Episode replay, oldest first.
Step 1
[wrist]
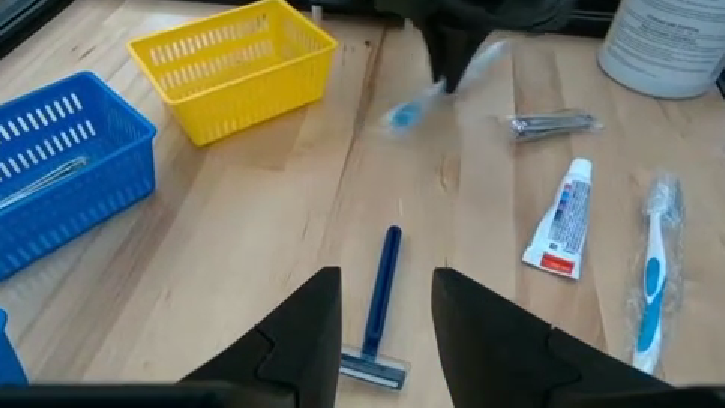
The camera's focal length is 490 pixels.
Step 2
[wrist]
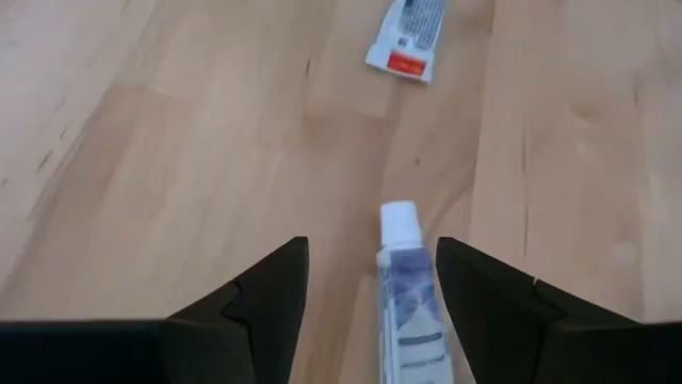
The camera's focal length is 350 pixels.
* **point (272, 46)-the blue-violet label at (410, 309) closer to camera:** The blue-violet label at (410, 309).
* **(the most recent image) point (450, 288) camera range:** 10 cm.
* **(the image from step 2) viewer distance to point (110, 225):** 15 cm.
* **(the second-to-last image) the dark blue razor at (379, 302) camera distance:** 30 cm.
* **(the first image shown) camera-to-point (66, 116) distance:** 38 cm.
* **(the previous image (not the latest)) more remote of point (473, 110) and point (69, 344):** Point (473, 110).
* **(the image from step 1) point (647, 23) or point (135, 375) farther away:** Point (647, 23).
